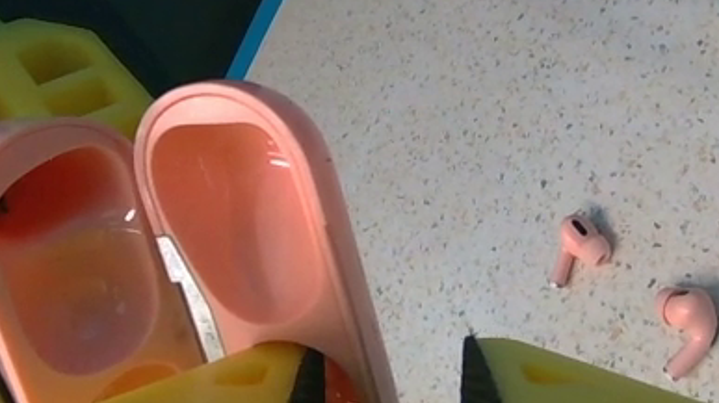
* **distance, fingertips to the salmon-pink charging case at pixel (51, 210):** 4.7 cm.
